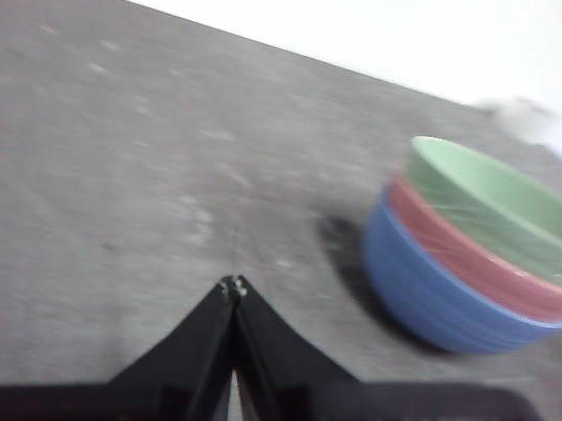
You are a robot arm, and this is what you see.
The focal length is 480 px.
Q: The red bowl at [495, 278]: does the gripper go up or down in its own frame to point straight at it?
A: down
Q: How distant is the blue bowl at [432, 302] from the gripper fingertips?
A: 209mm
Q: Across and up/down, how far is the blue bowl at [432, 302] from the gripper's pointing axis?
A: right 123mm and down 94mm
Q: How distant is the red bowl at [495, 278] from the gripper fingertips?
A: 205mm
